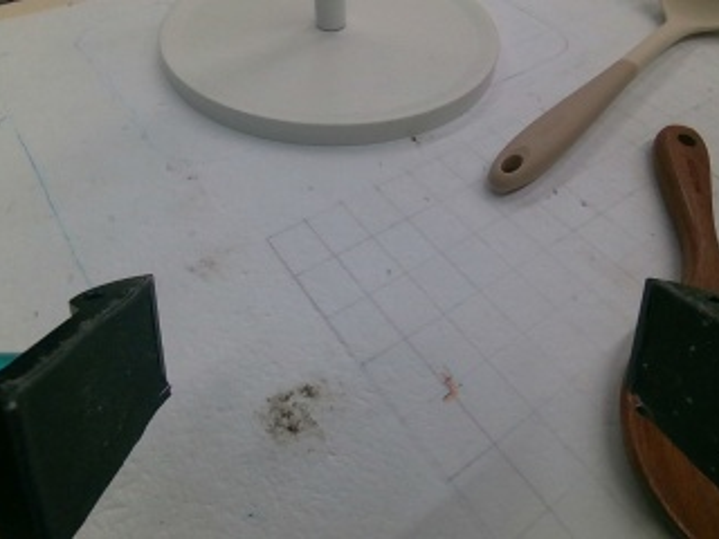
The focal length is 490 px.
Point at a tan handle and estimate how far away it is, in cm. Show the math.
Pixel: (540, 144)
Edge pixels: (549, 113), (575, 139)
Apparent size = sqrt((575 - 549)^2 + (139 - 113)^2) = 37 px
Real size ≈ 1.8 cm
Distance = focal length * real size / apparent size = 490 * 1.8 / 37 = 23.8 cm
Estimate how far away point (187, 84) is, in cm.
26.1
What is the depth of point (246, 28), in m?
0.299
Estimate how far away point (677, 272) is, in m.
0.208
